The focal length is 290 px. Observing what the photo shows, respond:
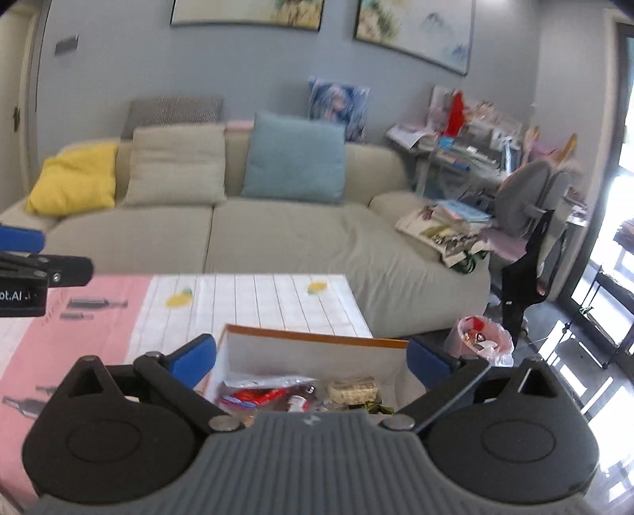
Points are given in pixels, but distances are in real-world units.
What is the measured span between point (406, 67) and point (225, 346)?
1.728 m

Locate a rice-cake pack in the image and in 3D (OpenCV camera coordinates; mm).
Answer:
(353, 388), at (61, 184, 422)

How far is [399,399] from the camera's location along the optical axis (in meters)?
0.457

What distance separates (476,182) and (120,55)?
1.892 meters

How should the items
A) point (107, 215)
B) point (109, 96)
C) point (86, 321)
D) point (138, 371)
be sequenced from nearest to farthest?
point (138, 371), point (86, 321), point (107, 215), point (109, 96)

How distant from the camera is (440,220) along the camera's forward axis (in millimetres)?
1102

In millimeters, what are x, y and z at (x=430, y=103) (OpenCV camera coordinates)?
(711, -990, 1496)

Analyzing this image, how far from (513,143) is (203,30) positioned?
1.892m

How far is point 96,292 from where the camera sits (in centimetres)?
59.0

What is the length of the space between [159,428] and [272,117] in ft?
4.639

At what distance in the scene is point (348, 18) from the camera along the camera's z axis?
1175 millimetres

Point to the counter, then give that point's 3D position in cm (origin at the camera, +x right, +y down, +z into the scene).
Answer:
(258, 297), at (-12.8, 7.0, 68.4)

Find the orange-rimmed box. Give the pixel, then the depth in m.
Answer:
(317,337), 0.435 m

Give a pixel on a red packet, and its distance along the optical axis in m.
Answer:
(258, 394), 0.390 m

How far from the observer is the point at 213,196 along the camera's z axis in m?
1.133

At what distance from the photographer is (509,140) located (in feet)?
4.652

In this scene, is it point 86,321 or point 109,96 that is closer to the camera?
point 86,321

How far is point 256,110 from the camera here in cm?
137.3

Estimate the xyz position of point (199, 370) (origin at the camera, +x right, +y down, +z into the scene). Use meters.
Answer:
(-0.046, 0.042, 0.109)

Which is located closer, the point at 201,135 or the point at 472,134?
the point at 201,135

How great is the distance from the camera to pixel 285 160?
1.234 m
